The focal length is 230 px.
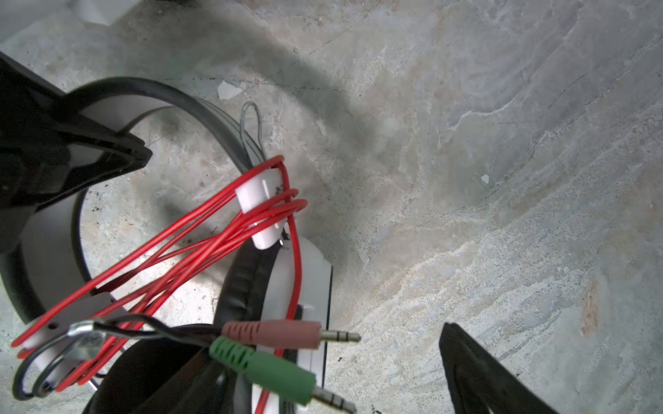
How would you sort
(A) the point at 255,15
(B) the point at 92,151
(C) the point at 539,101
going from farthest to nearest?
1. (C) the point at 539,101
2. (A) the point at 255,15
3. (B) the point at 92,151

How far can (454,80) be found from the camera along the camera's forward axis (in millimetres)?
216

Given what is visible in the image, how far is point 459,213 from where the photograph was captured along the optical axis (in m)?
0.224

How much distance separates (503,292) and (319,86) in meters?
0.256

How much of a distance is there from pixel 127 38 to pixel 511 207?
0.370 meters

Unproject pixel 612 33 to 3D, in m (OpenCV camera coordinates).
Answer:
(0.262, -0.154, 0.224)

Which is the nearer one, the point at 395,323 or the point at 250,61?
the point at 250,61

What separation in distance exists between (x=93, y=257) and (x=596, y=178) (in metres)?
0.475

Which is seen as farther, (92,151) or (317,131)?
(317,131)

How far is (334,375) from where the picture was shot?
0.224m

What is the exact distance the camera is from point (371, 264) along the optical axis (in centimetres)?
22.1

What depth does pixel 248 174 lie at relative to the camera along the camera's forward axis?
0.107m

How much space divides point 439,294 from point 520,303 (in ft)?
0.279

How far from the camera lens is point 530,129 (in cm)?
22.4

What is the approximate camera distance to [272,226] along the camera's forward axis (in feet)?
0.374

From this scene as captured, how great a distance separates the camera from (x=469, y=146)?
22.1 cm

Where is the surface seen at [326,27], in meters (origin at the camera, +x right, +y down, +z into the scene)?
(-0.012, -0.145, 0.205)
